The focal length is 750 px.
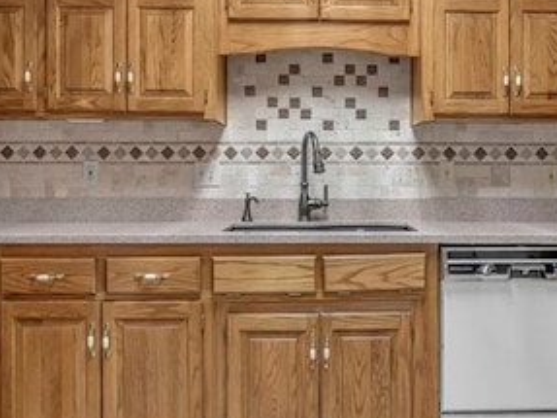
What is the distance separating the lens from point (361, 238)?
283 centimetres

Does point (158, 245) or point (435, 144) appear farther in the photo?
point (435, 144)

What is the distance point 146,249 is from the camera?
288 cm

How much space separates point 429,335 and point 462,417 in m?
0.33

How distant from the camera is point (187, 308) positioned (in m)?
2.87

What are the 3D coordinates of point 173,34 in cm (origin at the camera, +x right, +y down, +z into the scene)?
(-43, -73, 314)

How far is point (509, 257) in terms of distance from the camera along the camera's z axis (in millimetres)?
2804

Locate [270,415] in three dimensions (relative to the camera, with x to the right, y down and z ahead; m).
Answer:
(-0.02, 0.77, 2.87)

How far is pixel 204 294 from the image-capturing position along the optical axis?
2872mm

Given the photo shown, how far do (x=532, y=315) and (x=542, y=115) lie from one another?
0.87m

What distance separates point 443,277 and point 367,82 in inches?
43.0

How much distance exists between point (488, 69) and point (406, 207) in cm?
76

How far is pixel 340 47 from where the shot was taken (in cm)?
317

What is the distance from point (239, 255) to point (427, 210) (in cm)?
107

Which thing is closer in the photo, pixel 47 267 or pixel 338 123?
pixel 47 267

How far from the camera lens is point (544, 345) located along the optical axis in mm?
2811

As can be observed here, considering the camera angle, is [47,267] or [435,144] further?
[435,144]

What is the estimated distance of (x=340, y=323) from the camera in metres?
2.84

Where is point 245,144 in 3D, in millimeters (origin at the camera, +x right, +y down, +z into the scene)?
(-150, -301, 3510)

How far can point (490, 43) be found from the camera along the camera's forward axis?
3.08 m

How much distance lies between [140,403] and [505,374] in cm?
138
